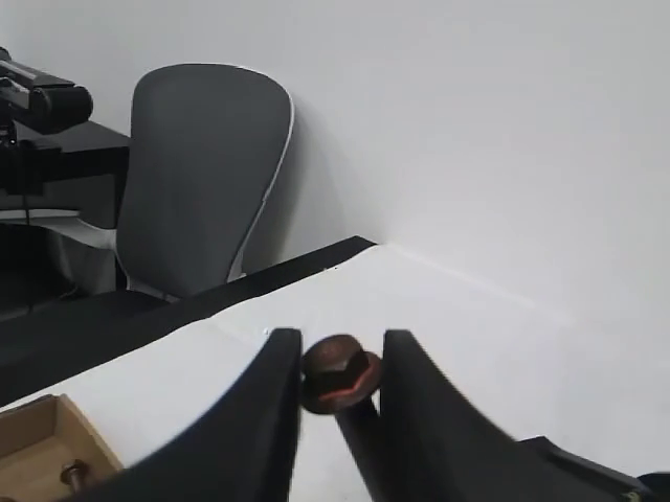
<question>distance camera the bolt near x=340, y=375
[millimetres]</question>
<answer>roughly 111mm</answer>
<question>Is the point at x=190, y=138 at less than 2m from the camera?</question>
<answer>yes</answer>
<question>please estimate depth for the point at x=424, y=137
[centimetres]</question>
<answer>roughly 84.9cm</answer>
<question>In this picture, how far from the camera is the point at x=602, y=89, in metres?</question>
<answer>roughly 0.678m</answer>
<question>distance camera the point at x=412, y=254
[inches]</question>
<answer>roughly 35.8in</answer>
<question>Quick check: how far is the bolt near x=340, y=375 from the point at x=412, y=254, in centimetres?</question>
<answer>roughly 81.1cm</answer>
